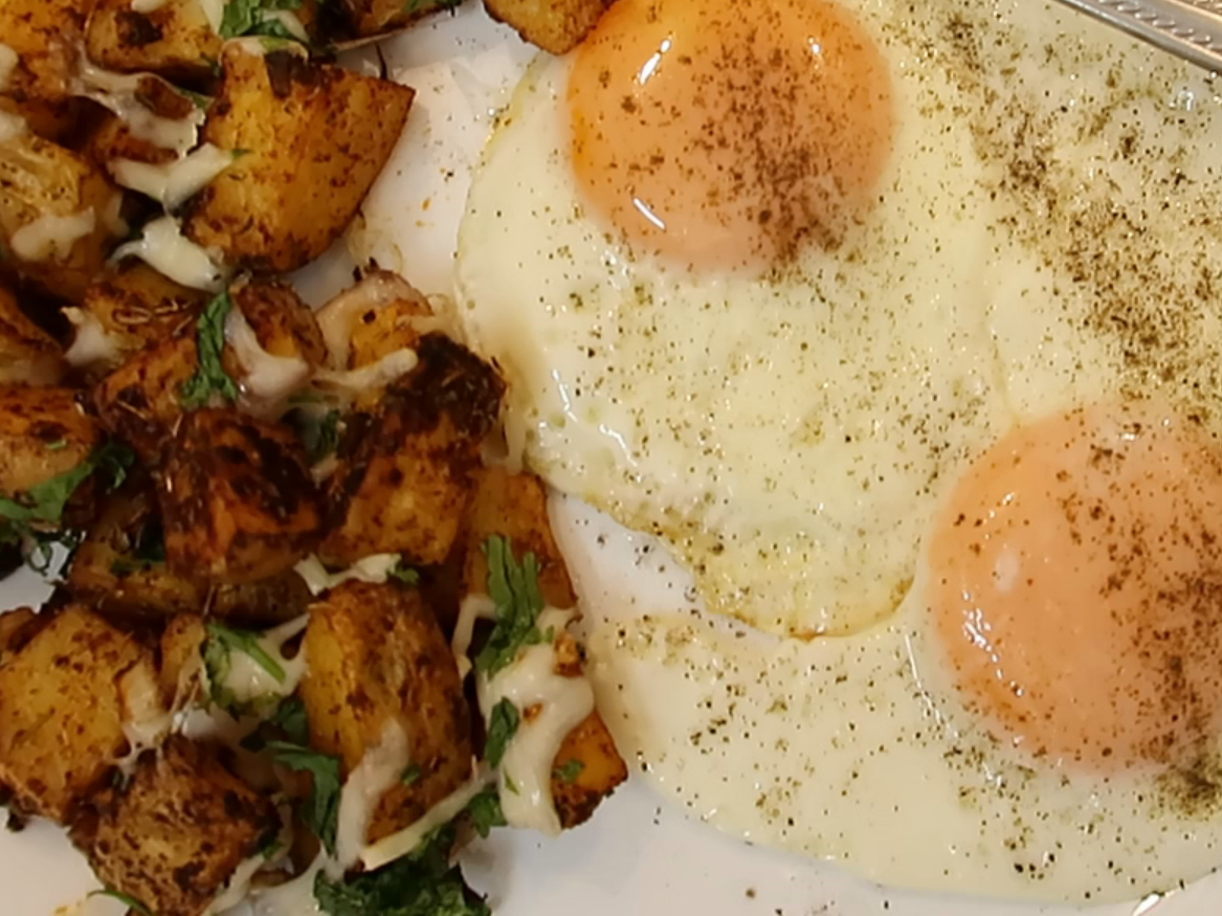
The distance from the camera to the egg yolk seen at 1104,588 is 201 mm.
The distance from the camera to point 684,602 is 208 mm.
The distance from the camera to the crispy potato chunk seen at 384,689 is 180 mm.
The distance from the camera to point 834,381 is 209 mm.
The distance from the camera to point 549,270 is 212 mm.
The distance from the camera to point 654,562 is 209 mm.
